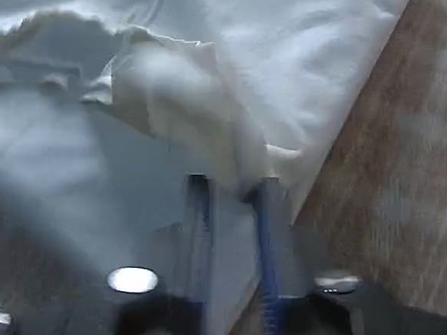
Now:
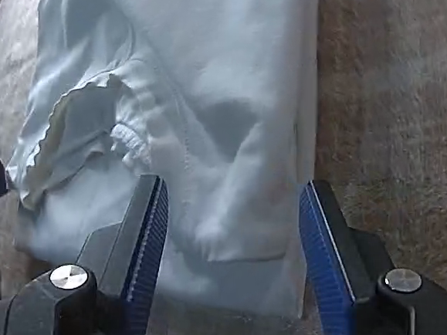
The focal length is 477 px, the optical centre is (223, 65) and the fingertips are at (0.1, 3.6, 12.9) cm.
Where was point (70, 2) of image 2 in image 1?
out of view
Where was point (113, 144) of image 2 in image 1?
[90, 92]
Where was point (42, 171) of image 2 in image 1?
out of view
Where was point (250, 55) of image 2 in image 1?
[300, 93]
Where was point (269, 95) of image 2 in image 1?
[306, 135]
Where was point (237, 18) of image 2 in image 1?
[297, 59]
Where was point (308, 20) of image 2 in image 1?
[348, 108]
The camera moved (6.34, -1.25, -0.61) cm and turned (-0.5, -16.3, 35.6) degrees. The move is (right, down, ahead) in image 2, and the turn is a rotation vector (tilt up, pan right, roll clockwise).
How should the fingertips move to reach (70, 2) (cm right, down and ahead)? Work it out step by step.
Same point in image 1: out of view, so can't triangulate
Estimated depth ≈ 30.0 cm
Right of the camera ≈ -10.0 cm
Down from the camera ≈ -4.1 cm
From the fingertips = (right, down, depth) - fingertips = (-10.0, -4.1, 30.0) - (0.1, 3.6, 12.9) = (-10.1, -7.7, 17.1) cm
Between the fingers? no
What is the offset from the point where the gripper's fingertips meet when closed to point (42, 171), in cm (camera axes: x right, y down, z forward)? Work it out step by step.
Same point in image 1: out of view, so can't triangulate
Estimated depth ≈ 26.4 cm
Right of the camera ≈ -10.8 cm
Down from the camera ≈ 6.3 cm
From the fingertips = (right, down, depth) - fingertips = (-10.8, 6.3, 26.4) - (0.1, 3.6, 12.9) = (-10.9, 2.7, 13.5) cm
Between the fingers? no
